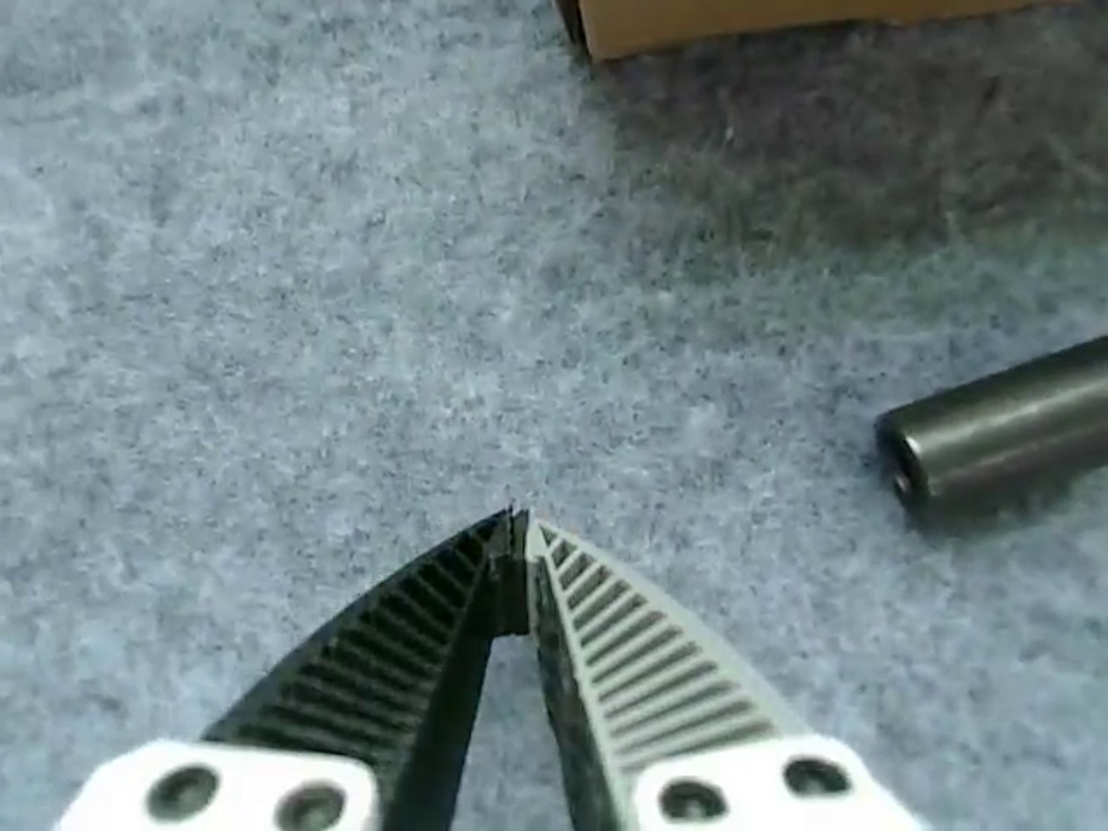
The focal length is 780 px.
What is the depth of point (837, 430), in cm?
12.7
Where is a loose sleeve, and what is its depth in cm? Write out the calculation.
Location: (1006, 431)
Edge pixels: (986, 376), (1028, 492)
Size in pixels = sqrt((1028 - 986)^2 + (492 - 376)^2) = 123 px
Physical size ≈ 1.7 cm
Distance = focal length * physical size / size in pixels = 780 * 1.7 / 123 = 10.8 cm
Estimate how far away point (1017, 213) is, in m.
0.12
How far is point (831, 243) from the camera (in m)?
0.13
